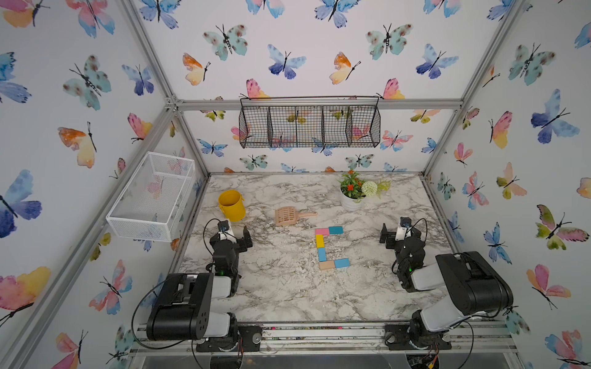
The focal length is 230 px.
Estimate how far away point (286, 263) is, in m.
0.92
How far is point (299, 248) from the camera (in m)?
0.96
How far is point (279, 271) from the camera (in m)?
0.90
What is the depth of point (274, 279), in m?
0.88
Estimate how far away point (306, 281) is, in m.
0.88
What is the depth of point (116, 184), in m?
0.66
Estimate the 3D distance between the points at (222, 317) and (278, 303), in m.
0.23
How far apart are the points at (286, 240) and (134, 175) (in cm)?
57.7
